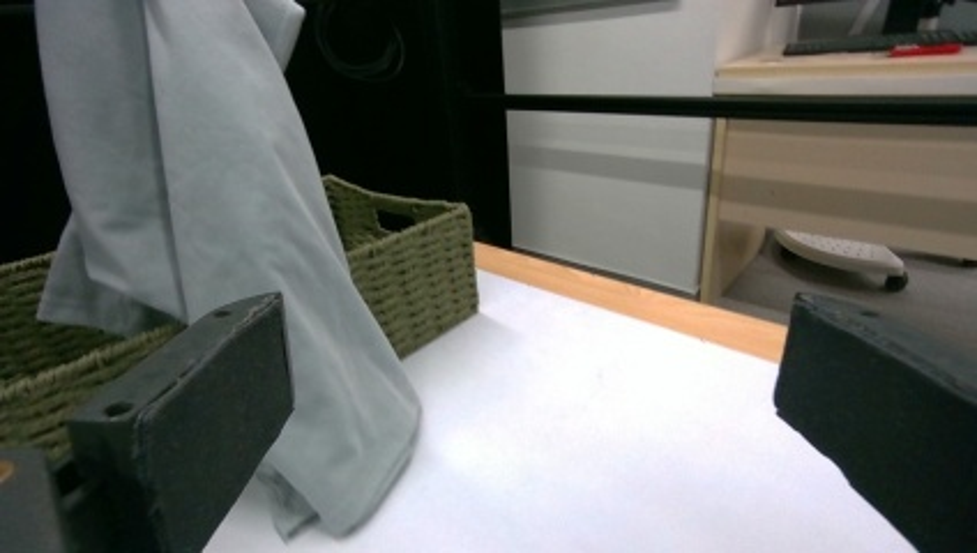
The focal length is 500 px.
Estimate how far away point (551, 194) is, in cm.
180.3
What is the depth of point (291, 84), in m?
1.404
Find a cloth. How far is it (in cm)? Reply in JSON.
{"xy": [231, 231], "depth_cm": 28.9}
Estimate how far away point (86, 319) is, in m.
0.336
